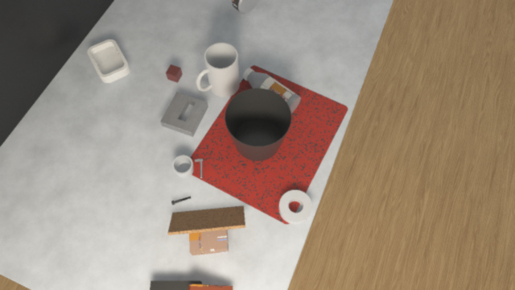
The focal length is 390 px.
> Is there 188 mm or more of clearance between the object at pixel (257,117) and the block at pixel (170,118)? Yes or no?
No
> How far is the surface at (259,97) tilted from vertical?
8°
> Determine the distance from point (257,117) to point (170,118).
207 mm
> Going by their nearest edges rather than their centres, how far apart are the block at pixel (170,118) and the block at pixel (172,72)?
41 mm
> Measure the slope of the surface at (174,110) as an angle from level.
0°
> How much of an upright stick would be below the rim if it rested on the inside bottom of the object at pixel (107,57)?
17 mm
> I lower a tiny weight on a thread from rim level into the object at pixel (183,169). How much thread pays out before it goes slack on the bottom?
29 mm
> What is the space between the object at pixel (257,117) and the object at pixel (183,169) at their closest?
99 mm
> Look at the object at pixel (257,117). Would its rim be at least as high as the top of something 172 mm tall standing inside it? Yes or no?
No
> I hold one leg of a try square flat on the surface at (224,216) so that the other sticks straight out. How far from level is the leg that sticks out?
47°
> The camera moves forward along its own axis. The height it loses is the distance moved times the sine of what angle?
65°
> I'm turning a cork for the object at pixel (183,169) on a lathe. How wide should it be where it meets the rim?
38 mm
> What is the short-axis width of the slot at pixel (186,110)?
21 mm
